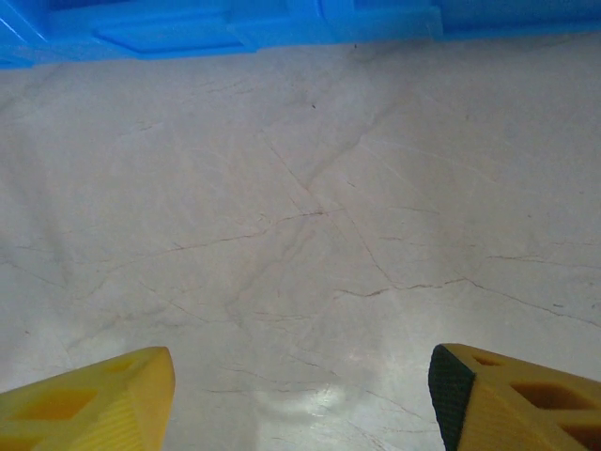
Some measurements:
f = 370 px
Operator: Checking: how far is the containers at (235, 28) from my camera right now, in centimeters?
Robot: 15.3 centimeters
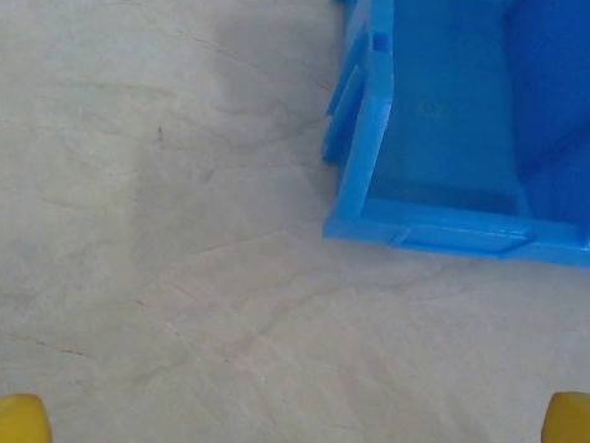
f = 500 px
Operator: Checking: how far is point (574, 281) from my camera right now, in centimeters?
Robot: 32.7 centimeters
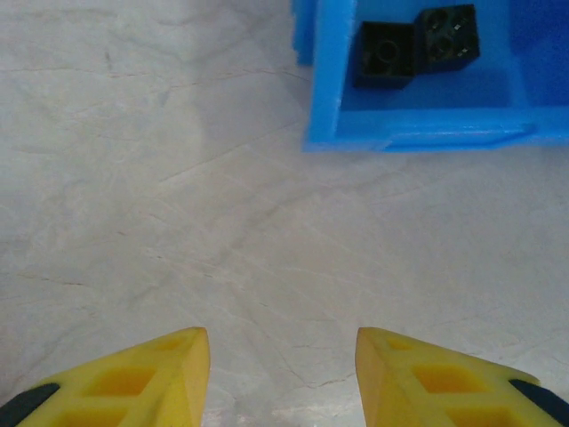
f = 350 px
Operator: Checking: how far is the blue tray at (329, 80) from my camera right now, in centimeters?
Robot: 13.7 centimeters
